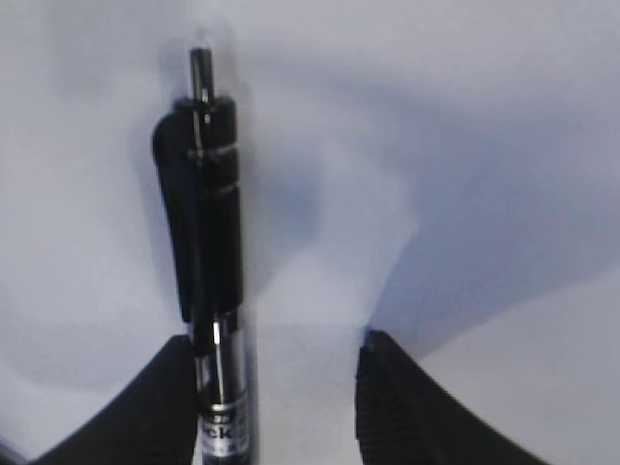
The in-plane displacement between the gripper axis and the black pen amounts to 0.5 inches left and 2.0 inches up.
